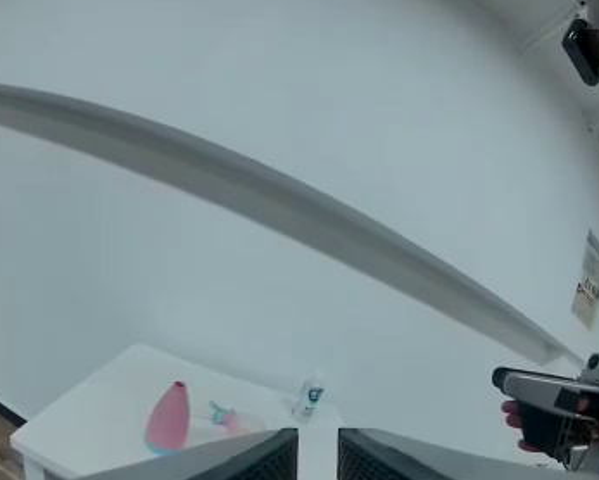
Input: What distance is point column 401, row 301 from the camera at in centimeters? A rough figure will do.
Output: 103
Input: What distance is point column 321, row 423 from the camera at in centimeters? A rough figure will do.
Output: 74
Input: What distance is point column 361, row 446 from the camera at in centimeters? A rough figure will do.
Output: 7
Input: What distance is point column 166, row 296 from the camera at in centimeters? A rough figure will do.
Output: 92
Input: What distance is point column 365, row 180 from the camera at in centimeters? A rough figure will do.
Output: 91
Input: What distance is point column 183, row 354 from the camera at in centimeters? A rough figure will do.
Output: 89
